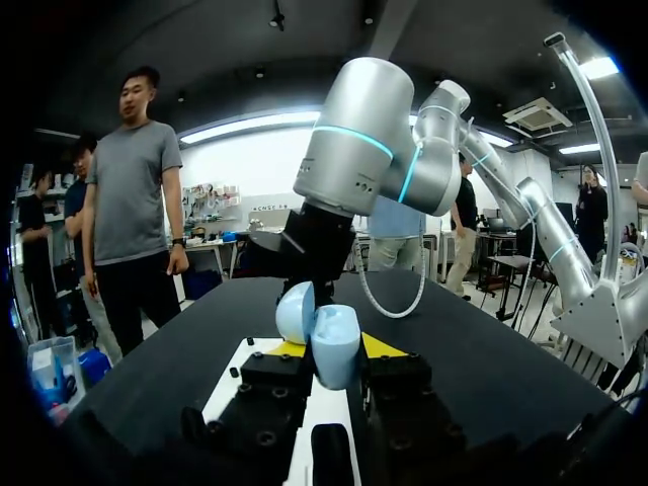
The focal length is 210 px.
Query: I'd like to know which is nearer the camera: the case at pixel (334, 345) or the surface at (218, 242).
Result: Out of the case at pixel (334, 345) and the surface at (218, 242), closest to the camera is the case at pixel (334, 345).
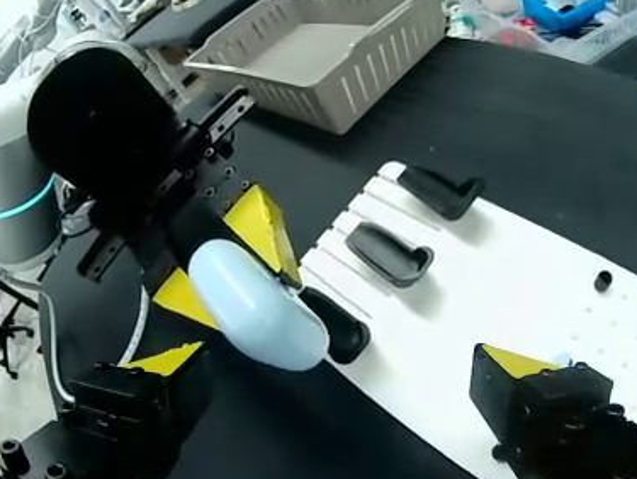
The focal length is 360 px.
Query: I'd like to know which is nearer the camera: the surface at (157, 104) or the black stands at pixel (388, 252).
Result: Out of the surface at (157, 104) and the black stands at pixel (388, 252), closest to the camera is the surface at (157, 104).
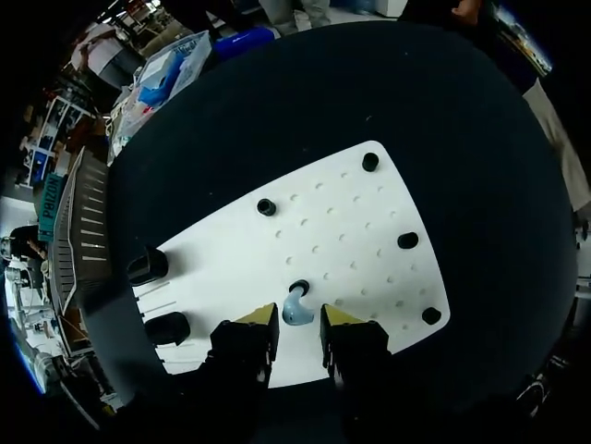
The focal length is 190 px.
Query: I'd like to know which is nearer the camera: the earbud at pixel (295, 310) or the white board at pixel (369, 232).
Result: Out of the earbud at pixel (295, 310) and the white board at pixel (369, 232), closest to the camera is the earbud.
